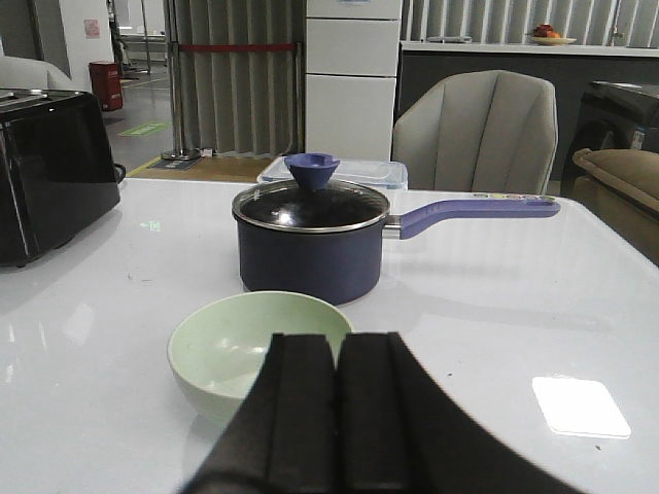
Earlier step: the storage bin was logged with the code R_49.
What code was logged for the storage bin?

R_49

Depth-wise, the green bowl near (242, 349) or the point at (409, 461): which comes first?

point at (409, 461)

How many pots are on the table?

One

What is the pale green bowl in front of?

It is in front of the dark blue pot.

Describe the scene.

A white table holds a pale green bowl and a dark blue pot with a lid and a long handle, with a black appliance at the left and a clear container behind the pot. The dark gripper reaches in from the bottom edge. Behind the table are a beige chair, a grey curtain and a counter with a plate of fruit-like items.

